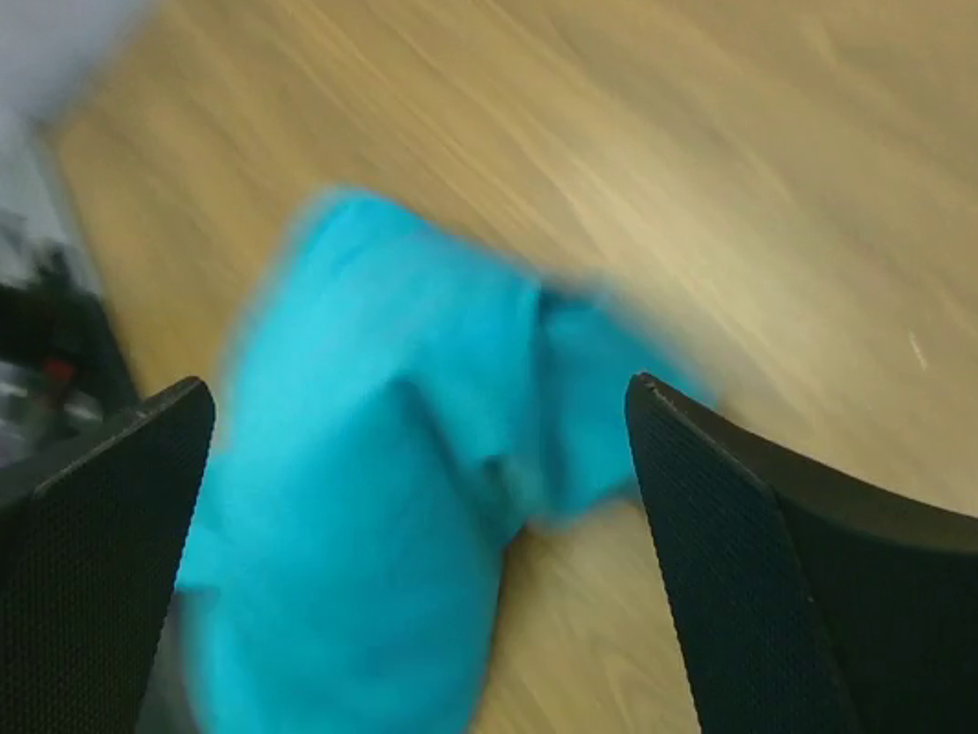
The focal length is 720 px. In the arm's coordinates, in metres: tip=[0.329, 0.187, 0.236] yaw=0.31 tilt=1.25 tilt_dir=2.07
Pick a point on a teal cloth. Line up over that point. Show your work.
Teal cloth: at (424, 395)
Going straight down, the gripper lands at: (664, 474)
Gap right in the image ≈ -0.095 m
Gap up in the image ≈ 0.038 m
Image right, in the arm's axes = (cos(yaw), sin(yaw)) = (cos(0.31), sin(0.31)) = (0.952, 0.305)
Image up, in the arm's axes = (-sin(yaw), cos(yaw)) = (-0.305, 0.952)
Move = gap right × image right + gap up × image up = -0.095 × (0.952, 0.305) + 0.038 × (-0.305, 0.952) = (-0.102, 0.007) m
Target = tip + move = (0.329, 0.187) + (-0.102, 0.007) = (0.227, 0.194) m
Distance to move = √((-0.102)² + 0.007²) = 0.102 m
Lined up before the move (within 0.02 m)? 0.102 ≥ 0.02, so no
